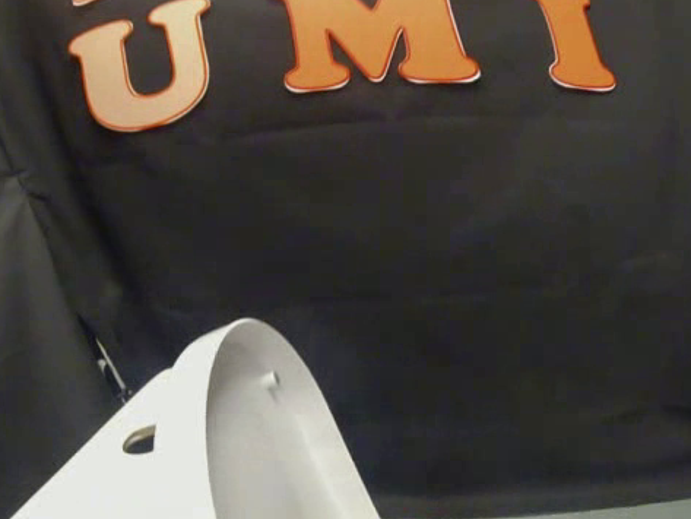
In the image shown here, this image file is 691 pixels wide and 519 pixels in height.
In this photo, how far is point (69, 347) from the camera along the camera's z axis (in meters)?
0.911

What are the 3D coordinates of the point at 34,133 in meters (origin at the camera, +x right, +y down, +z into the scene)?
(-0.681, -0.373, 0.900)

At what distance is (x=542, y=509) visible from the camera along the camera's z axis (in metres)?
1.013

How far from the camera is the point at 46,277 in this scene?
2.961ft

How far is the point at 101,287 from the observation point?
3.303ft

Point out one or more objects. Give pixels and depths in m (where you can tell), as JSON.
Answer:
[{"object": "toilet lid", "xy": [263, 449]}, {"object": "white tank", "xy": [89, 493], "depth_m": 0.255}]

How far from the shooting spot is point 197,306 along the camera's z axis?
3.300ft

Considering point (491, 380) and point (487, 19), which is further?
point (491, 380)

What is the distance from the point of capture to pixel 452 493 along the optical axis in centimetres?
106.2

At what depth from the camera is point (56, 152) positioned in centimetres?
93.3

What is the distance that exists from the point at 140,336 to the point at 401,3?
1036 mm

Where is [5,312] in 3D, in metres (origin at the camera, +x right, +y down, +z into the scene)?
(-0.686, 0.091, 0.793)

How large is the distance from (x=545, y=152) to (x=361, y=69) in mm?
395

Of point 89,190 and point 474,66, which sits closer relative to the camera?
point 474,66

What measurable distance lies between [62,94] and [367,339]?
0.941m

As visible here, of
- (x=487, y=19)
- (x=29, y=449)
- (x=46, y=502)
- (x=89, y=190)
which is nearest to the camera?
(x=46, y=502)

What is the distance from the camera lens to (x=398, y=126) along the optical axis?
886 millimetres

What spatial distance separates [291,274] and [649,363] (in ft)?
2.807
